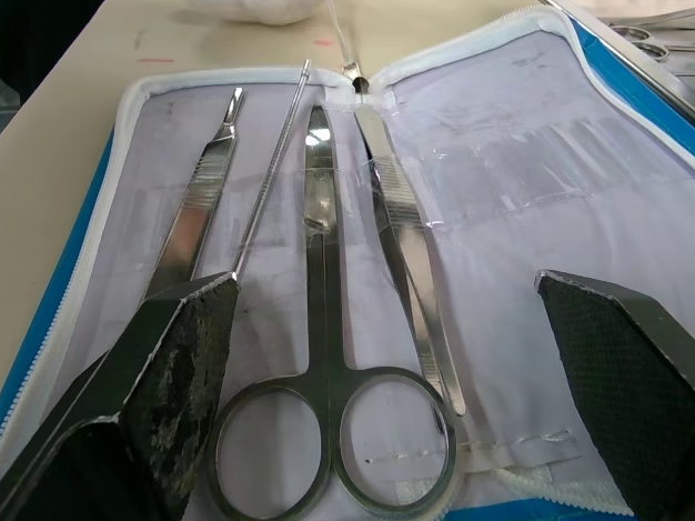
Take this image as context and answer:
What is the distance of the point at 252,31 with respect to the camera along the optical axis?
0.696 feet

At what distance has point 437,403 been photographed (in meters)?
0.085

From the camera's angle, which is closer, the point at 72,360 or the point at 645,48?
the point at 72,360

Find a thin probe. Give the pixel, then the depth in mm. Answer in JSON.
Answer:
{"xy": [272, 166], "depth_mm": 129}

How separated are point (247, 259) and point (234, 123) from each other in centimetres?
5.8

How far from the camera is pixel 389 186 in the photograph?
122mm

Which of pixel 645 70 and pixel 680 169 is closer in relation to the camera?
pixel 680 169

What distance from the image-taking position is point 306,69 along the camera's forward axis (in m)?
0.165

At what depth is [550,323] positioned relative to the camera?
0.093 metres

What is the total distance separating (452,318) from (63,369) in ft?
0.262

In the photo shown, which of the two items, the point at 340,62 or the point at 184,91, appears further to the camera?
the point at 340,62

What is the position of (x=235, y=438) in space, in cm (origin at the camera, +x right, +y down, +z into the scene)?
(-2.1, 3.3, 8.1)

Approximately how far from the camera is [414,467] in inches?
3.08

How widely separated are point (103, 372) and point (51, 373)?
1.31 inches

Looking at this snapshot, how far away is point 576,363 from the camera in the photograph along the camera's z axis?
0.085 m

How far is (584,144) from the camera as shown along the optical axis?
12.4 cm

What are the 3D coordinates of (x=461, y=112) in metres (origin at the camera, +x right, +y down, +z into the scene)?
(0.038, -0.049, 0.144)
